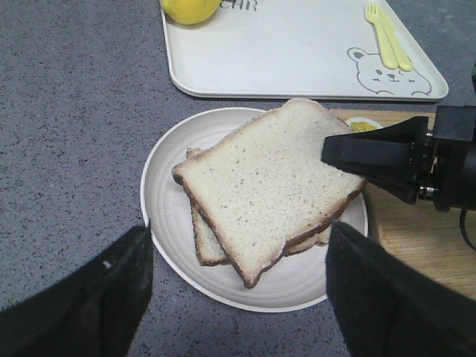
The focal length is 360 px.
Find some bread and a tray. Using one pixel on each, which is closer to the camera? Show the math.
Bread: at (264, 187), depth ≈ 28.8 cm
Tray: at (282, 52), depth ≈ 48.8 cm
Compare the depths: 28.8 < 48.8
Answer: bread
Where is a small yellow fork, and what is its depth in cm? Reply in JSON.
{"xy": [386, 42], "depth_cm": 54.5}
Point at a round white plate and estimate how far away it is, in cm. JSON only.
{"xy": [167, 179], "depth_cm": 32.5}
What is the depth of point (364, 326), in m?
0.087
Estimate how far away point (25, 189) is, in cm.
29.8
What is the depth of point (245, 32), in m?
0.496
